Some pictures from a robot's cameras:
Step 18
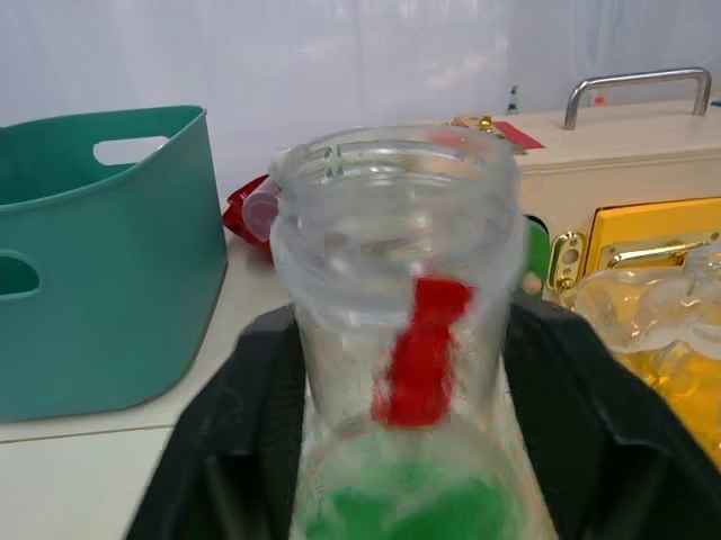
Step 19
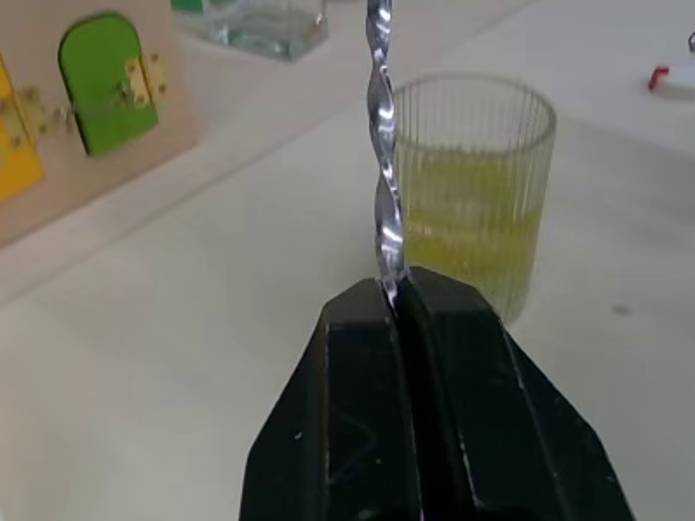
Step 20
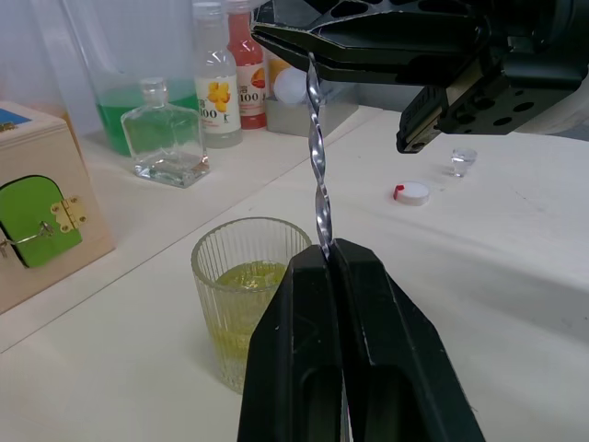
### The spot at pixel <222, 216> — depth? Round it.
Maybe 40 centimeters.

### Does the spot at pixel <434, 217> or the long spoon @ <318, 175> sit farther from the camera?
The spot at pixel <434, 217>, by depth.

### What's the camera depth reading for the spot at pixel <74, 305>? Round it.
Roughly 30 centimeters.

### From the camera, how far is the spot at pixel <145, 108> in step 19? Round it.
38 centimeters from the camera.

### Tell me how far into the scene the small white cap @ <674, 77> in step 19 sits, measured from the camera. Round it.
Approximately 45 centimeters.

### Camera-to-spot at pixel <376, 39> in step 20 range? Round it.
Estimated at 10 centimeters.

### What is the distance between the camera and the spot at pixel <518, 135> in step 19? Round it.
That's 28 centimeters.

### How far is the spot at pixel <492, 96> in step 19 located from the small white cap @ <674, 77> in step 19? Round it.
About 23 centimeters.

